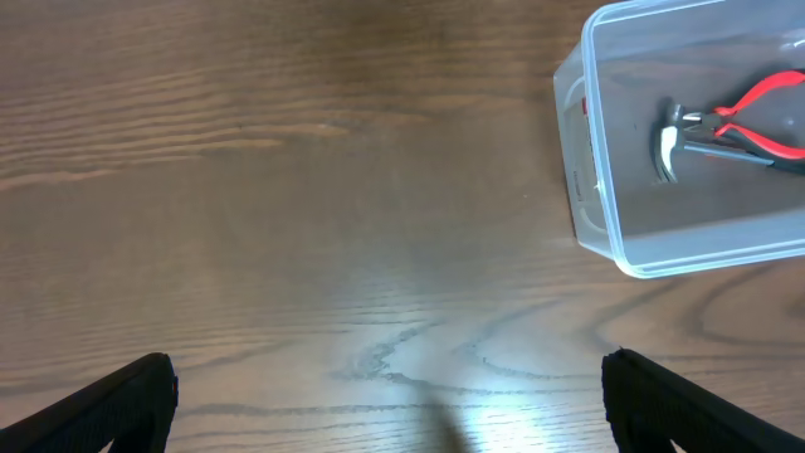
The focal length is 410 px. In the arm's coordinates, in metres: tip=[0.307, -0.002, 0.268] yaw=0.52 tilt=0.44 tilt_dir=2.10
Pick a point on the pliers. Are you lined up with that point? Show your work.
Pliers: at (784, 157)
Where the gripper would land: (405, 258)
Gap right in the picture ≈ 0.316 m
Gap up in the picture ≈ 0.092 m
Picture right, in the arm's axes = (cos(yaw), sin(yaw)) = (cos(0.52), sin(0.52)) = (0.868, 0.497)
Picture up, in the arm's axes = (-sin(yaw), cos(yaw)) = (-0.497, 0.868)
Move = gap right × picture right + gap up × picture up = 0.316 × (0.868, 0.497) + 0.092 × (-0.497, 0.868) = (0.229, 0.237) m
New position = tip + move = (0.307, -0.002) + (0.229, 0.237) = (0.536, 0.235) m
Distance to move = √(0.229² + 0.237²) = 0.330 m
Lined up (within 0.02 m)? 0.330 ≥ 0.02, so no
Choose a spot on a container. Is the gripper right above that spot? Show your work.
Container: at (686, 50)
Where the gripper would land: (405, 258)
Gap right in the picture ≈ 0.249 m
Gap up in the picture ≈ 0.191 m
Picture right, in the arm's axes = (cos(yaw), sin(yaw)) = (cos(0.52), sin(0.52)) = (0.868, 0.497)
Picture up, in the arm's axes = (-sin(yaw), cos(yaw)) = (-0.497, 0.868)
Move = gap right × picture right + gap up × picture up = 0.249 × (0.868, 0.497) + 0.191 × (-0.497, 0.868) = (0.121, 0.290) m
New position = tip + move = (0.307, -0.002) + (0.121, 0.290) = (0.428, 0.288) m
Distance to move = √(0.121² + 0.290²) = 0.314 m
Lined up (within 0.02 m)? 0.314 ≥ 0.02, so no
